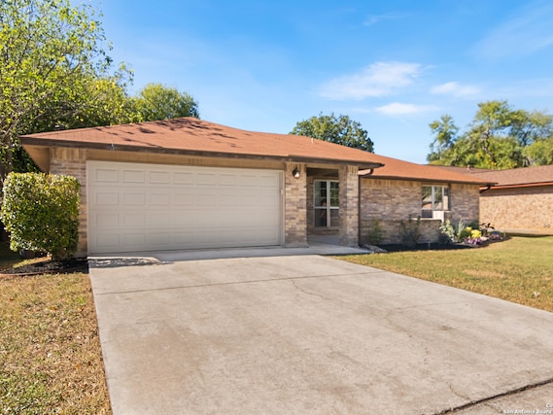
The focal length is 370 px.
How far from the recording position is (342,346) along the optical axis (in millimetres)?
3536

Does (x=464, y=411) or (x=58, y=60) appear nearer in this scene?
(x=464, y=411)

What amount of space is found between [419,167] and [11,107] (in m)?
16.0

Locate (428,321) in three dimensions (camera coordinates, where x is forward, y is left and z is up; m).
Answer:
(4.33, -1.80, -1.35)

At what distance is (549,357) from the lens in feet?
10.9

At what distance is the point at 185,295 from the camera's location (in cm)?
531

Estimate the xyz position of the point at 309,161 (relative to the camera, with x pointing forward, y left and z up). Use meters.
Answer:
(10.58, -0.95, 1.32)

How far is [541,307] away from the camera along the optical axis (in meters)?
5.03

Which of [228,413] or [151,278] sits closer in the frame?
[228,413]

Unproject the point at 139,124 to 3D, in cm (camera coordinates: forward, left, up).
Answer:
(1136, 427, 257)

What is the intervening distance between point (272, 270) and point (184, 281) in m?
1.84

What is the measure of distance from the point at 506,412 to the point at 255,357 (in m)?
1.92

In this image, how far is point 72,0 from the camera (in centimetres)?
1229

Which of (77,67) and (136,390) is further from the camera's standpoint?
(77,67)

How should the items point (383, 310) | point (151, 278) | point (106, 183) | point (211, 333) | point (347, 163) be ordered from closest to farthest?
point (211, 333) < point (383, 310) < point (151, 278) < point (106, 183) < point (347, 163)

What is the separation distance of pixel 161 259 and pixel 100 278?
2168 millimetres

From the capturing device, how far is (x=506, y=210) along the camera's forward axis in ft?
72.8

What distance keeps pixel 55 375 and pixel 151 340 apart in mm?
876

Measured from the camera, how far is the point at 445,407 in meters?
2.46

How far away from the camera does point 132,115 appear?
49.1 feet

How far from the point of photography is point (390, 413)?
93.9 inches

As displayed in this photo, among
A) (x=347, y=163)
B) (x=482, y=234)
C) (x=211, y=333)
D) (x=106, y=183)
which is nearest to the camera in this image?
(x=211, y=333)

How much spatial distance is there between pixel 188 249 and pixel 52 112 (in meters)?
8.70
